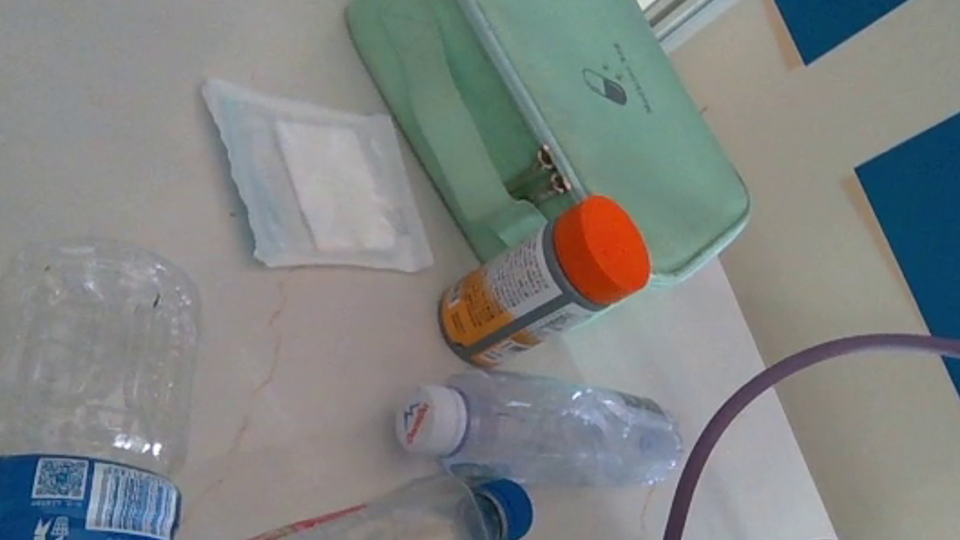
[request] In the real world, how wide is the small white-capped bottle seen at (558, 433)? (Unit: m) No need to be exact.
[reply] Approximately 0.05 m
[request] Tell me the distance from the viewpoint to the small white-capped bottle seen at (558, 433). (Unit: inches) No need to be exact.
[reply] Approximately 14 in
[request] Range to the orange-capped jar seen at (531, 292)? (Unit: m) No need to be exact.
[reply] Approximately 0.35 m
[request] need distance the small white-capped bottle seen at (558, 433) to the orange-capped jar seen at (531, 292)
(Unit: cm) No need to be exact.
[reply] Approximately 7 cm
